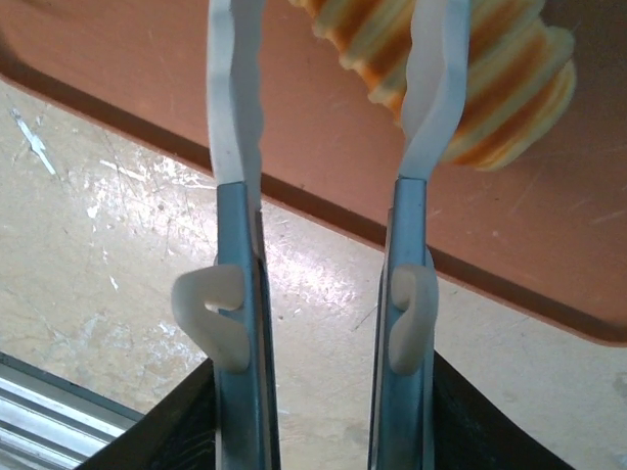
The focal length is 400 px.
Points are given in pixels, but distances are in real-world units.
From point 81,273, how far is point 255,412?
0.687 feet

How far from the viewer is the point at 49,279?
0.244 metres

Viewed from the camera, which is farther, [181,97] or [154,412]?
[181,97]

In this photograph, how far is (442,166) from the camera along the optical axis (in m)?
0.189

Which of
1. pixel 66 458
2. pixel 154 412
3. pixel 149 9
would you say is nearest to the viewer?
pixel 154 412

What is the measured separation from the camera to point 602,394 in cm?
22.3

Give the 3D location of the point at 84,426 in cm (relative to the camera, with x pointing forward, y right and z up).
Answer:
(27.9, -15.9, -13.3)

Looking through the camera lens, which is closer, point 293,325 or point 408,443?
point 408,443

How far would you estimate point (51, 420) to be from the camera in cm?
28.2

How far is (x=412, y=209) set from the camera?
0.082 m

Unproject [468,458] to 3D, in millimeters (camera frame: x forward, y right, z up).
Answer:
(66, 26, -37)

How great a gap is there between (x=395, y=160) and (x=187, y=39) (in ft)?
0.370

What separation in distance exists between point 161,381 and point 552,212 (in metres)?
0.248

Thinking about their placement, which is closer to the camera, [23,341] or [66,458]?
[23,341]

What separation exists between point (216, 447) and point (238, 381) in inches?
0.74

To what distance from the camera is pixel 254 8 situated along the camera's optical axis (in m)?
0.095

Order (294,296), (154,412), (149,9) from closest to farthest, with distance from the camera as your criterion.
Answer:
(154,412) < (149,9) < (294,296)

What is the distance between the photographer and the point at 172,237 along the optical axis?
0.224 meters

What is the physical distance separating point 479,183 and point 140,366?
22.9cm

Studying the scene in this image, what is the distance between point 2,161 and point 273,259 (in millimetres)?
160

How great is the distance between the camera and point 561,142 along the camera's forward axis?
17.9 centimetres

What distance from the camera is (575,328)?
7.94 inches

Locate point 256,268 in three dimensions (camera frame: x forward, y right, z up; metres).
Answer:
(0.082, -0.012, -0.007)
